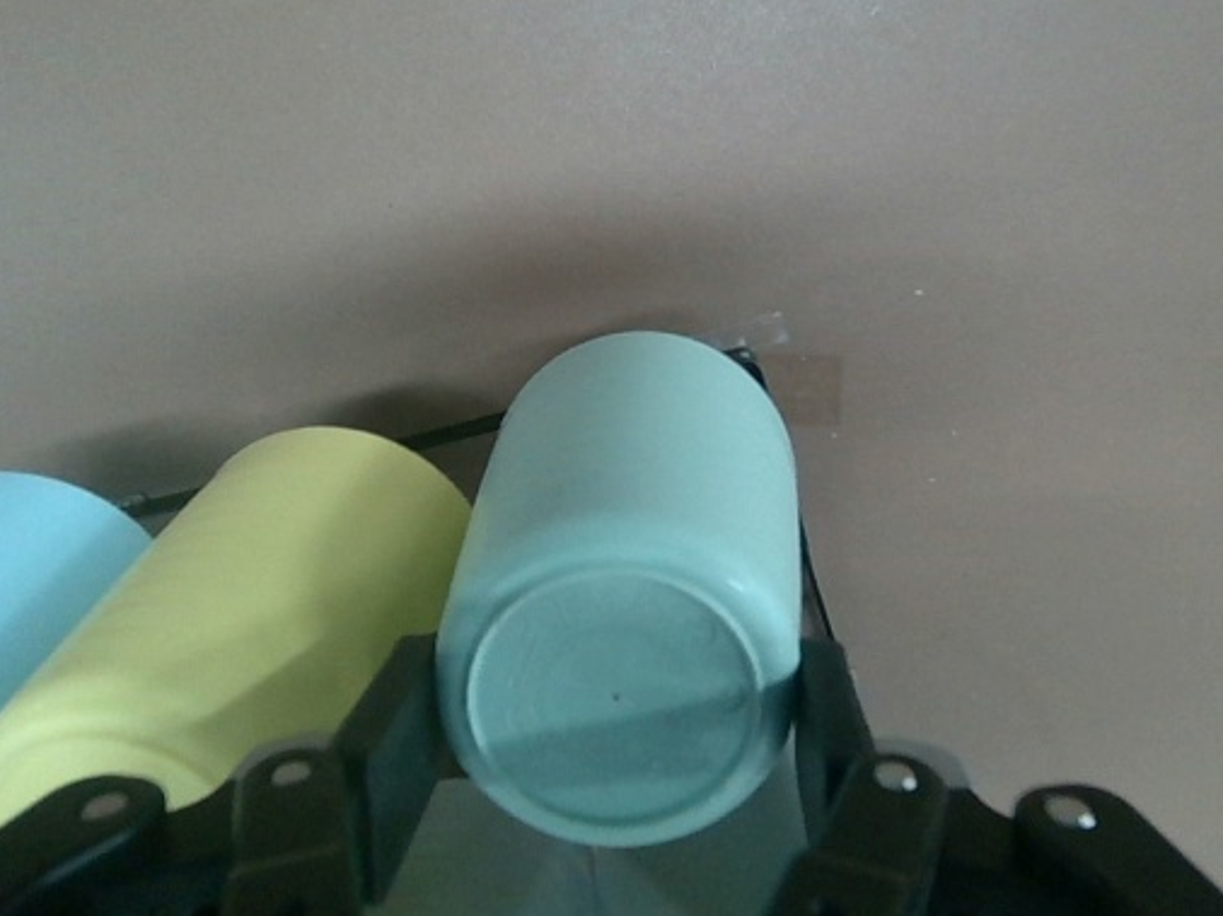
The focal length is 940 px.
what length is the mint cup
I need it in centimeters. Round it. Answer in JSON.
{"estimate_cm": 10}
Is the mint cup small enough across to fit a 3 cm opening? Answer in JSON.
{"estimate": false}
